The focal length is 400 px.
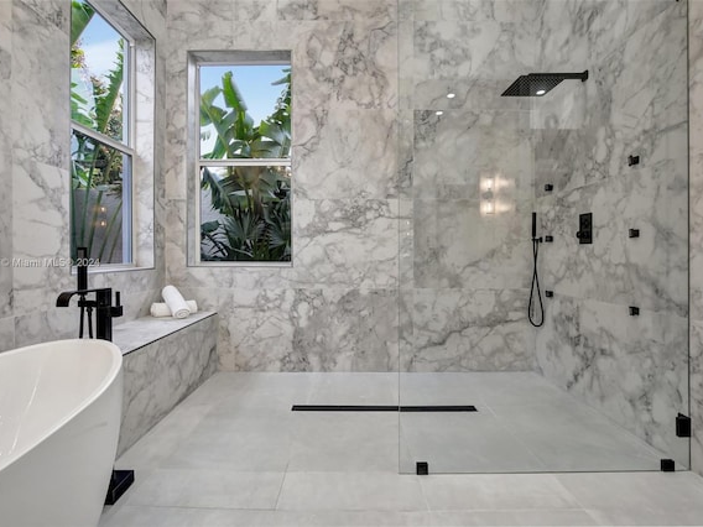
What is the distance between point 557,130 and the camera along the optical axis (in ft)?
6.83

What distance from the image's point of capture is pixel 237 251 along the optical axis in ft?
11.4

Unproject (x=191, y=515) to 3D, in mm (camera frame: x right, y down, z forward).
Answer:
(-590, 924, 1448)

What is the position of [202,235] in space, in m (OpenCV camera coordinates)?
(-1.31, -0.24, 3.47)

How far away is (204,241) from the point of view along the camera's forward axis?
3.46 metres

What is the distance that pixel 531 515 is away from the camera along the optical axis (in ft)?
4.87

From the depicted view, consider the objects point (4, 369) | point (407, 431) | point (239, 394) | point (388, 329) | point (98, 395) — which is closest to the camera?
point (98, 395)

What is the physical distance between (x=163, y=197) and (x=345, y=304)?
5.71 feet

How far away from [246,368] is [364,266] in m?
1.27

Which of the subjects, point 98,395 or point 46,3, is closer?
point 98,395

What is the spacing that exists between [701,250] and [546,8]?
141 cm

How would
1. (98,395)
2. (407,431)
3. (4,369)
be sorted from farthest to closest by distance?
1. (407,431)
2. (4,369)
3. (98,395)

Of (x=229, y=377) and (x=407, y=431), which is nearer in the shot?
(x=407, y=431)

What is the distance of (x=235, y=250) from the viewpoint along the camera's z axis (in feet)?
11.4

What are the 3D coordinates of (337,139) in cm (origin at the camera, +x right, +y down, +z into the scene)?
(-12, -101, 325)

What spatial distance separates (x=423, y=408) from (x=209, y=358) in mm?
1855

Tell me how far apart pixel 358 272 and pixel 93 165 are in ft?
6.65

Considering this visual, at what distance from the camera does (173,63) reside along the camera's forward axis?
3.25 m

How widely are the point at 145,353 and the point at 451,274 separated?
169cm

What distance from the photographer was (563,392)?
2083 mm

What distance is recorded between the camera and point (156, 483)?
1650mm

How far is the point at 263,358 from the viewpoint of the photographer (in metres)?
3.26

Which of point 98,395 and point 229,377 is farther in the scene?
point 229,377
